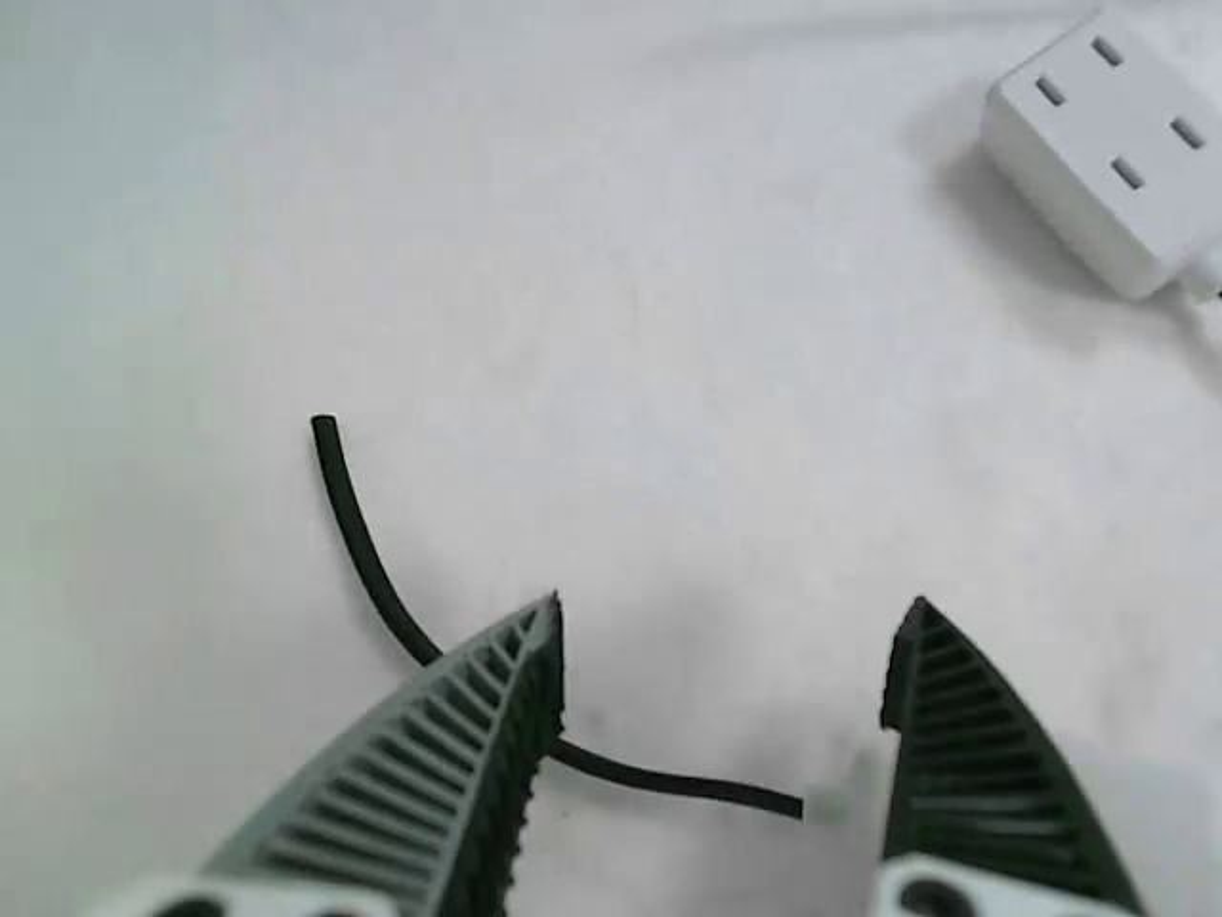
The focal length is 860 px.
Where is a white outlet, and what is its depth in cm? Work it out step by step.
Location: (1117, 144)
Opposite edges: (1034, 56), (1205, 251)
Size in the image = sqrt((1205 - 1034)^2 + (251 - 56)^2) = 259 px
True size: about 5.0 cm
Depth = focal length * true size / size in the image = 860 * 5.0 / 259 = 16.6 cm
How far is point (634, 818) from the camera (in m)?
0.16
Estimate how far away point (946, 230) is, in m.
0.18
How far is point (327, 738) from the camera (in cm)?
16.8
